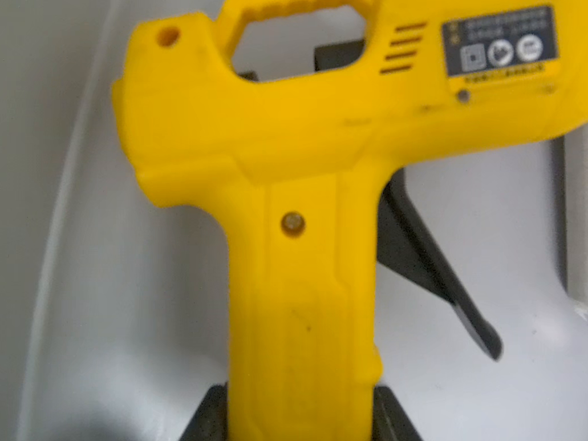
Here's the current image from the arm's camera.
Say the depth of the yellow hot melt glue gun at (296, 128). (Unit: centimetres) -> 6.4 cm
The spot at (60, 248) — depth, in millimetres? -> 92 mm
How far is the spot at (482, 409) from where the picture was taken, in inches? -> 4.9 in
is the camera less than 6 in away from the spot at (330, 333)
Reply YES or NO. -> YES
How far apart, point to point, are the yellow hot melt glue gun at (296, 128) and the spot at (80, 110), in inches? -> 2.4 in
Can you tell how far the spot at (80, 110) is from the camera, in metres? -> 0.093 m
